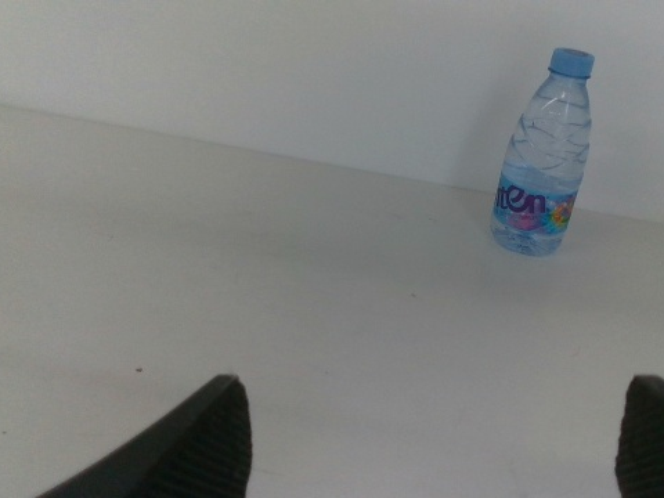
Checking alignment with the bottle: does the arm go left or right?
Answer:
Right.
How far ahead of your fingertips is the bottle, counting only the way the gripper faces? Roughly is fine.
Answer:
39 centimetres.
